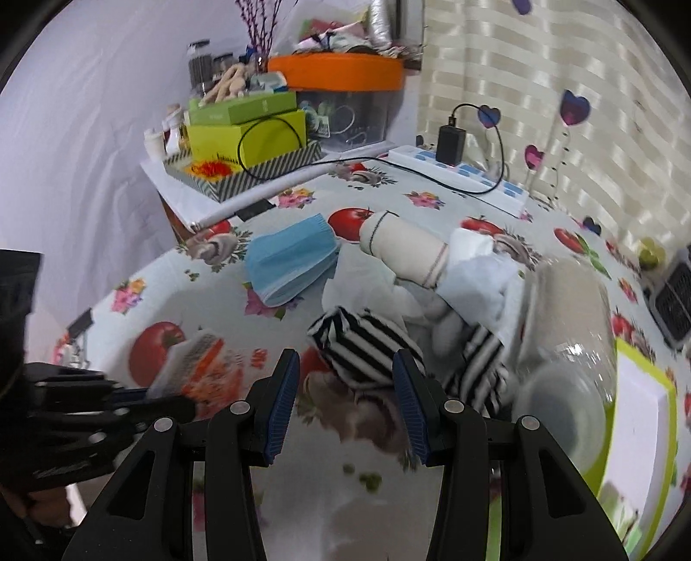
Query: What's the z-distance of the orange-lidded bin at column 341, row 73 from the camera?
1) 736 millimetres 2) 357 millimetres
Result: 2
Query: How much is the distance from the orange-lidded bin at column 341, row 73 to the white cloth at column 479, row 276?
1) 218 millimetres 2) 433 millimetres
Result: 2
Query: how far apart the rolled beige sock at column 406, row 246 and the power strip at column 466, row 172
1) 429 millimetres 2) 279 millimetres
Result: 2
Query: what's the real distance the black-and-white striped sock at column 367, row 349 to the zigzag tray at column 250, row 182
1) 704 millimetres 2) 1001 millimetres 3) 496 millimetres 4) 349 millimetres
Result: 4
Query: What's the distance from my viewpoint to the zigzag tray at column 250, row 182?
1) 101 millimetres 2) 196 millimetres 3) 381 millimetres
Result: 3
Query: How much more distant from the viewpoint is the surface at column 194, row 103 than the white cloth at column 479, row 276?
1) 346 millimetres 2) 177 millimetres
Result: 1
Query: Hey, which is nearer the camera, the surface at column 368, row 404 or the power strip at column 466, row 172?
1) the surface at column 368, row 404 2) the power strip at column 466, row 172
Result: 1
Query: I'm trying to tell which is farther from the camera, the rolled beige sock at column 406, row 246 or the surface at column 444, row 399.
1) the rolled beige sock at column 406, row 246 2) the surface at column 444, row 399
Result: 1
